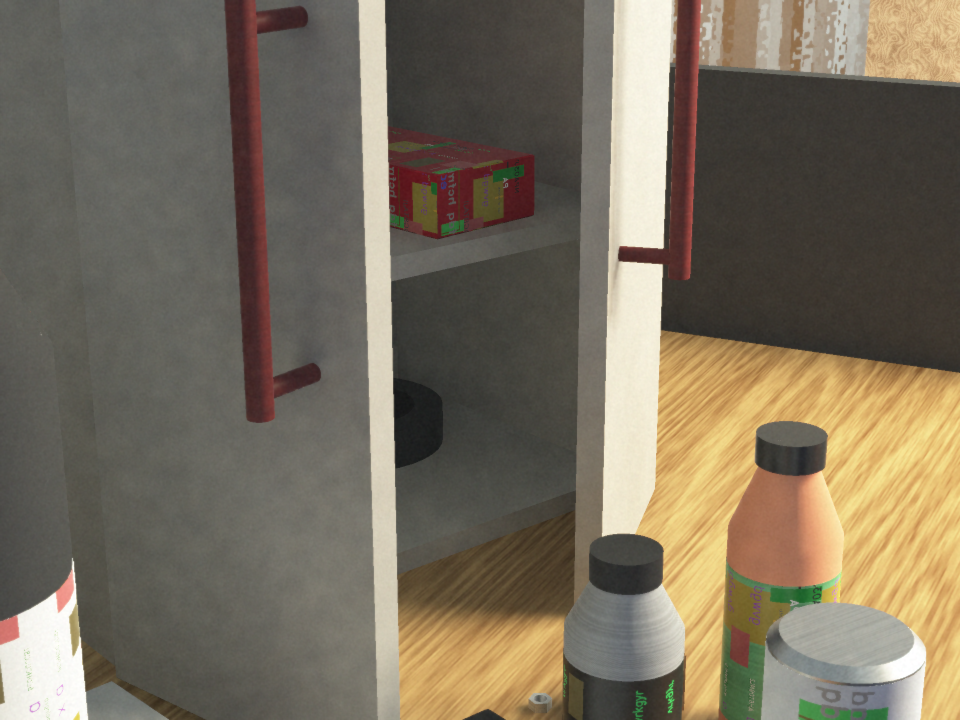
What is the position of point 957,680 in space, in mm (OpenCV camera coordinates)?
(230, 154, 786)

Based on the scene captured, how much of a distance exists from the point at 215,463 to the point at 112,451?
69 mm

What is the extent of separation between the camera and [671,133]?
4.117 feet

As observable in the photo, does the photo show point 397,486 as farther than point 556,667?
Yes

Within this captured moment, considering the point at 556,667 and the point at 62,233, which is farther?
the point at 556,667

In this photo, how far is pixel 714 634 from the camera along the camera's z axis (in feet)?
2.72

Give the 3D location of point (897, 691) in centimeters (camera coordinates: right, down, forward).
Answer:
(13.6, 10.8, 53.3)

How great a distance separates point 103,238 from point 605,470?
27.8 centimetres

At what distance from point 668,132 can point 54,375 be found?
79.8 centimetres

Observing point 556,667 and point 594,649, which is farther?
point 556,667

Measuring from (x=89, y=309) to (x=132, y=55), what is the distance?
122mm

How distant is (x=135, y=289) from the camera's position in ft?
2.30

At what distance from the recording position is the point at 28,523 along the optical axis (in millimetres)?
519

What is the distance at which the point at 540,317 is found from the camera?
1.03 meters

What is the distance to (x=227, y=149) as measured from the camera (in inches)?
25.27

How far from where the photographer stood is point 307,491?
0.67 metres

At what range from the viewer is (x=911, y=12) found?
1.89 metres
